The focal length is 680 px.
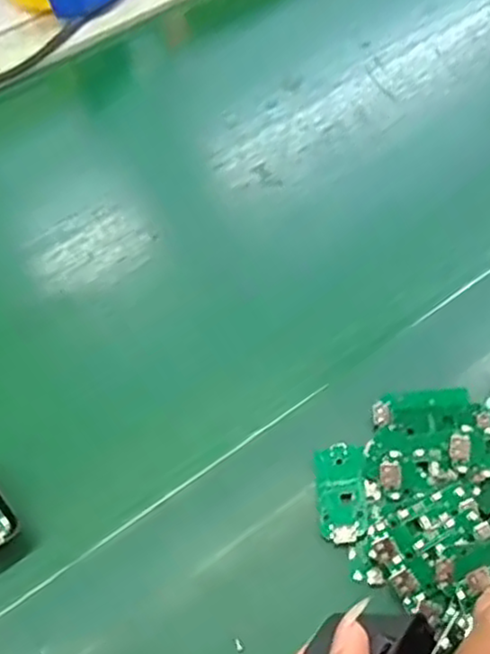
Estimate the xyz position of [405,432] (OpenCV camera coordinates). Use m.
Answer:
(0.101, 0.067, 0.416)

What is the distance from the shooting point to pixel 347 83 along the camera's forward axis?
25.26 inches

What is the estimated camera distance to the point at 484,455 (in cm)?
39.2

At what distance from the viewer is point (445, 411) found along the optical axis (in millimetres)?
420

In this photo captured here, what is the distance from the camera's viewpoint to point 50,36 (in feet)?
2.301

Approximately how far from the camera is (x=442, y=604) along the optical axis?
353mm

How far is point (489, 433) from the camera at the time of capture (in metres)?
0.396

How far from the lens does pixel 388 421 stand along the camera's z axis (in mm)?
422

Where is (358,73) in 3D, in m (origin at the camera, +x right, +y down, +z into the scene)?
(0.103, -0.208, 0.650)

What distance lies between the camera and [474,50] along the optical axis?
2.137 ft

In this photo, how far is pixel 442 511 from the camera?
37.3cm

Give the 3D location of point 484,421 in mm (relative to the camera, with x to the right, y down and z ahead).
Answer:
(152, 60, 415)
